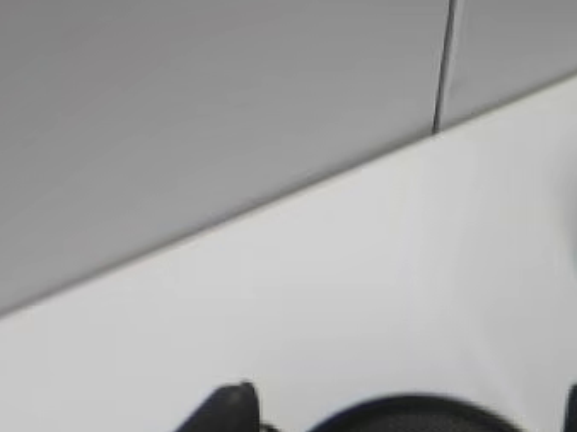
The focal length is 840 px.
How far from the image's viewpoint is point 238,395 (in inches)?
4.47

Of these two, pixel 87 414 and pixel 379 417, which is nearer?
pixel 379 417

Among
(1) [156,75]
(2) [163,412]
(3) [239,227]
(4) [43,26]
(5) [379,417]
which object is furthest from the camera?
(3) [239,227]

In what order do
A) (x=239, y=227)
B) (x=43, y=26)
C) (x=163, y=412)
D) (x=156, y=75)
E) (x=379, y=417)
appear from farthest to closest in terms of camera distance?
(x=239, y=227), (x=163, y=412), (x=156, y=75), (x=43, y=26), (x=379, y=417)

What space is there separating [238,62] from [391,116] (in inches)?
3.48

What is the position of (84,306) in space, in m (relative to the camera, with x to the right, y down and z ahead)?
(-0.080, 0.036, 0.344)

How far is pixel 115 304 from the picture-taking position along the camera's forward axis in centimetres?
34.4

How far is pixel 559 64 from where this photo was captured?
395 millimetres

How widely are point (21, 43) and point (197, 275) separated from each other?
125 millimetres

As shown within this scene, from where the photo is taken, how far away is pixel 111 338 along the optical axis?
1.099 feet

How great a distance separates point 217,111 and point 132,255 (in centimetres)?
7.7

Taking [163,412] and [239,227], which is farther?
[239,227]

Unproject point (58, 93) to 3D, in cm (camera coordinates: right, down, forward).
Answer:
(-7.1, -3.9, 27.6)

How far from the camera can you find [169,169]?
32.7 cm

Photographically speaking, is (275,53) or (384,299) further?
(384,299)

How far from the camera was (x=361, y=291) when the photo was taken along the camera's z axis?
33.9 centimetres

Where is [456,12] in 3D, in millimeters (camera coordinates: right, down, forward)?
(68, -82, 334)

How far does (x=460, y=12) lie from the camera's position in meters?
0.34

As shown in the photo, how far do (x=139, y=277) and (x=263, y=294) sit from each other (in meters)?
0.05

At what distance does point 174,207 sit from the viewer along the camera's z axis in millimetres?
344

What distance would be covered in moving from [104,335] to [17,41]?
0.13 metres

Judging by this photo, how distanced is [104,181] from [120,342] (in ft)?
0.21

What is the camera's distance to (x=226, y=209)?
0.36 metres
